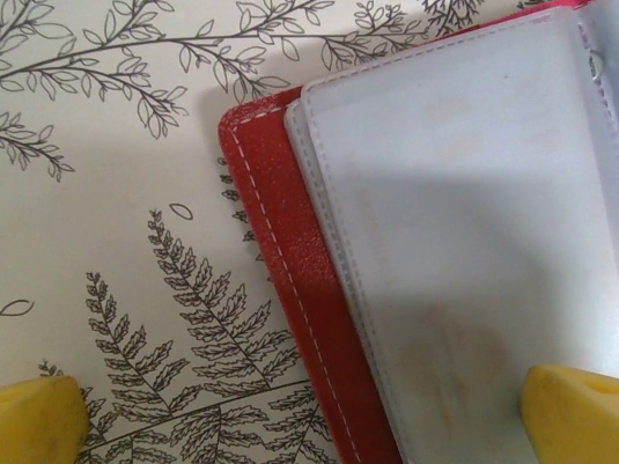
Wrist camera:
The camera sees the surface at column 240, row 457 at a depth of 0.10 metres.
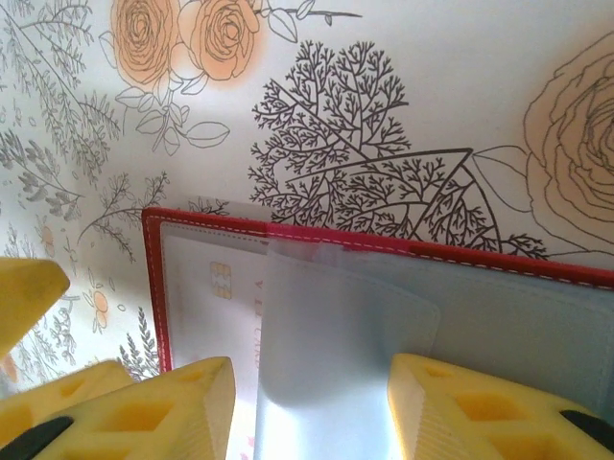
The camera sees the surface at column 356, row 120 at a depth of 0.09 metres.
